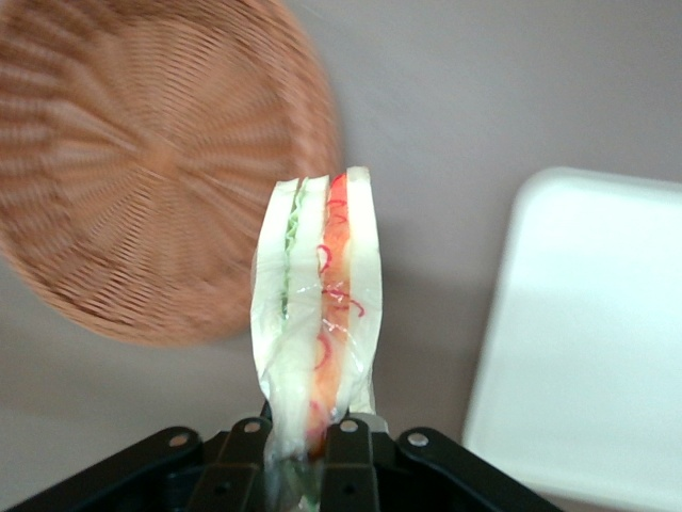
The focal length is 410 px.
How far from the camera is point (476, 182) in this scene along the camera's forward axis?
0.33 metres

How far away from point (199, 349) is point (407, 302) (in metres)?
0.20

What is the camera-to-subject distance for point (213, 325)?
321 millimetres

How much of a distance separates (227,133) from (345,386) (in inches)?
10.38

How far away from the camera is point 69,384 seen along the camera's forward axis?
40.5 centimetres

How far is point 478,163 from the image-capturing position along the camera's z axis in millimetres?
327

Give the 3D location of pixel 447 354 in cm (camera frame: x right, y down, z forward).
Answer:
(8.9, 8.0, 35.6)

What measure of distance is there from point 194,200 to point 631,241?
35.2 centimetres

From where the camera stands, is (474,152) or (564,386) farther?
(564,386)

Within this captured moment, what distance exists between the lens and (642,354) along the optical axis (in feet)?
1.10

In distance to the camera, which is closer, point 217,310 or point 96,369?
point 217,310

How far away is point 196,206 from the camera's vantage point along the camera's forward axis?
34.4 cm

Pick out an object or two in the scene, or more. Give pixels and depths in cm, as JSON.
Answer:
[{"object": "sandwich", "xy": [317, 320], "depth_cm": 13.8}]

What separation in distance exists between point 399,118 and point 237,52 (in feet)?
0.44

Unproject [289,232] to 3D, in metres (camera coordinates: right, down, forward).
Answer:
(-0.022, -0.012, 0.167)

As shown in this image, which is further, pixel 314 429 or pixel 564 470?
pixel 564 470

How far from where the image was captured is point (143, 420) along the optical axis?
0.40 meters

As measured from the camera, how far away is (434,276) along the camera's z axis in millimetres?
346
